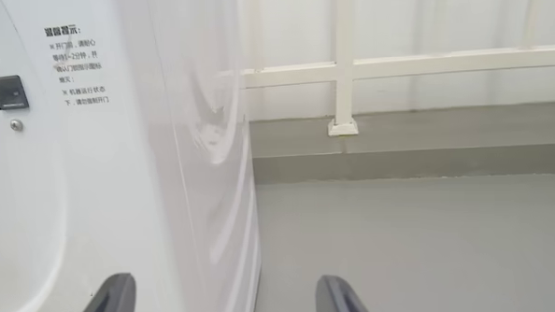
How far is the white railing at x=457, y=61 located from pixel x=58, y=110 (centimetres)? about 106.0 centimetres
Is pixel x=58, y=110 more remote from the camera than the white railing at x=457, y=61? no
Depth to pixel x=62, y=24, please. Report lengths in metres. about 0.264 metres
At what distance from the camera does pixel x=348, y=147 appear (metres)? about 1.171 metres
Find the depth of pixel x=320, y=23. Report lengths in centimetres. about 121.3 centimetres
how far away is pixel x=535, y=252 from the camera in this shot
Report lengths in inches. about 33.4 inches
